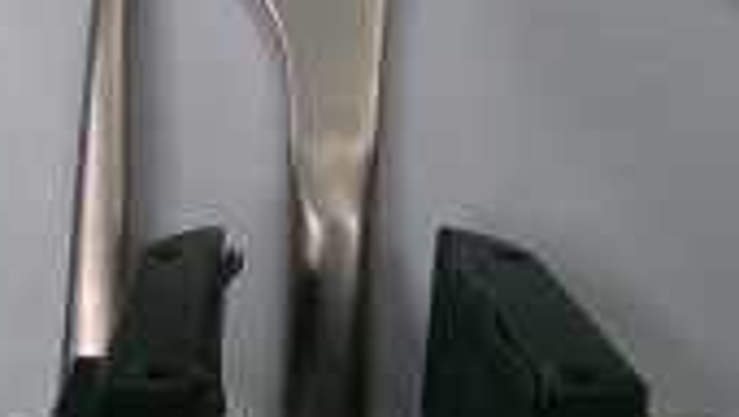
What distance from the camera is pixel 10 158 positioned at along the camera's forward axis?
0.12 meters

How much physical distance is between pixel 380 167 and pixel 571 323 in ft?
0.15

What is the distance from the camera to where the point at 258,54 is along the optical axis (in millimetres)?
119

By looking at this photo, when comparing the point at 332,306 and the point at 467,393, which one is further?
the point at 332,306

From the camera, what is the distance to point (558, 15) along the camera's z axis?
0.12 m

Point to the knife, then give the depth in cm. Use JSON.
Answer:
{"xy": [315, 41], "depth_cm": 11.9}

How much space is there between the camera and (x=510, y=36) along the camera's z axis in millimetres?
123

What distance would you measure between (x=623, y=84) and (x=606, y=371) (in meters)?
0.06

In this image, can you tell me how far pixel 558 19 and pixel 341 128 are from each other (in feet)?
0.10

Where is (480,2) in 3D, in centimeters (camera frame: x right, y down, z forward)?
(1.3, -2.6, 12.2)

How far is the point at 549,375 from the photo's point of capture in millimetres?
74

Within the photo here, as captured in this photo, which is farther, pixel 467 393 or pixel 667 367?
pixel 667 367

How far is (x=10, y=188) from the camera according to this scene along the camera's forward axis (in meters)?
0.12

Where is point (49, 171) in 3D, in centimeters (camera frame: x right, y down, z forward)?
(-4.1, -0.5, 11.7)

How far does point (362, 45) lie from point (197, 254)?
38 mm

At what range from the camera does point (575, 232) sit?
122 millimetres

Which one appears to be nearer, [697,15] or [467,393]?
[467,393]

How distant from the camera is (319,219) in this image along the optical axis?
11.8 centimetres
